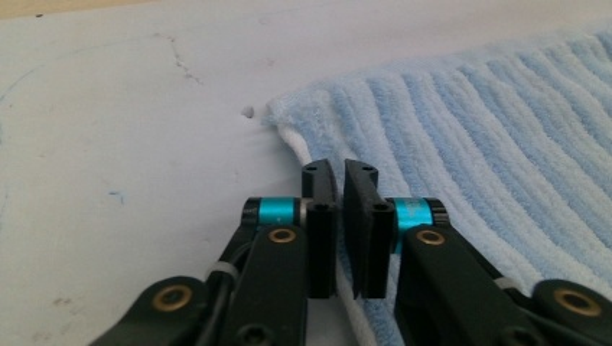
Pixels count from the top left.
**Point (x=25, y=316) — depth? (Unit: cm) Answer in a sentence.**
The range from the camera to point (x=25, y=316) is 8.9cm.

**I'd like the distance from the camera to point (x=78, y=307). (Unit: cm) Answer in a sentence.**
The z-distance from the camera to point (x=78, y=307) is 9.1cm.

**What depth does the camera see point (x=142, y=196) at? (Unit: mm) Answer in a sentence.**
The distance between the lens and point (x=142, y=196) is 111mm.

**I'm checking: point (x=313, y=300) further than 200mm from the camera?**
no

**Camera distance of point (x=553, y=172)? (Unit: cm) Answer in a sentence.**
The camera is separated from point (x=553, y=172) by 13.2cm.

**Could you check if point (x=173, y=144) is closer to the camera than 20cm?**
yes

